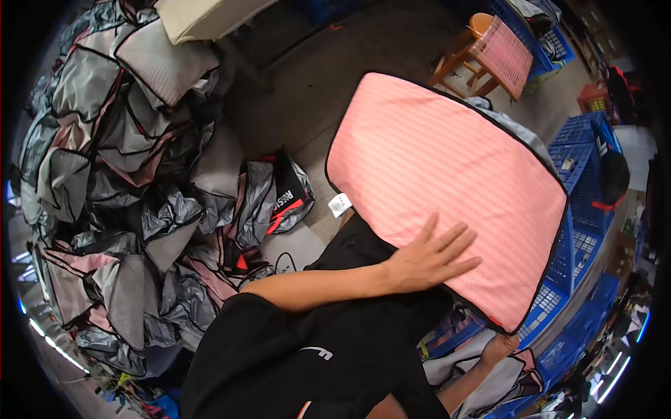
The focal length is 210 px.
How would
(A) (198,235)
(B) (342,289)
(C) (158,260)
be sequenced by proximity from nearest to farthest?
1. (B) (342,289)
2. (C) (158,260)
3. (A) (198,235)

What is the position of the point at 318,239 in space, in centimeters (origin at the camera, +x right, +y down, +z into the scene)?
(-9.1, 16.8, 112.7)

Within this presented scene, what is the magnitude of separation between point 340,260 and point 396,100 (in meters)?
0.374

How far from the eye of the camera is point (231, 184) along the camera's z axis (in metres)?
0.836

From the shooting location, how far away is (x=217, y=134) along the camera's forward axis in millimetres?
806

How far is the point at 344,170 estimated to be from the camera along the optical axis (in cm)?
47.9

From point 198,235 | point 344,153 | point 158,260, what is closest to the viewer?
point 344,153

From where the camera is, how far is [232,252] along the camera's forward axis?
980 millimetres

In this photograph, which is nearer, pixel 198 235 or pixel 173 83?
pixel 173 83

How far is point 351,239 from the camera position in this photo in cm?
46.1

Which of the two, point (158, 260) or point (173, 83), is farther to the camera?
point (158, 260)

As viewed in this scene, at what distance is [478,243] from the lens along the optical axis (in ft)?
1.039

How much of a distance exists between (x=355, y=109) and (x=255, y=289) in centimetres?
44.2

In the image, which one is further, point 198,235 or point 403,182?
point 198,235

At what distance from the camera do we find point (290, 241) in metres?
1.127

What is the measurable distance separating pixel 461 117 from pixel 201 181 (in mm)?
898

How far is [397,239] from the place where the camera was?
38.6cm

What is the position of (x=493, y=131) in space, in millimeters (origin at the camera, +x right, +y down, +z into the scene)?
(324, -155, 329)

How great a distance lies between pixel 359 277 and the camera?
0.341 m

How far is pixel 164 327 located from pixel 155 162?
0.753 metres

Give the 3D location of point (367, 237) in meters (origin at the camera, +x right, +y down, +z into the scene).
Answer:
(0.066, 0.061, 0.435)

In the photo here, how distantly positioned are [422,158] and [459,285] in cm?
25.3

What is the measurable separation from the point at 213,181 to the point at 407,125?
0.753 meters
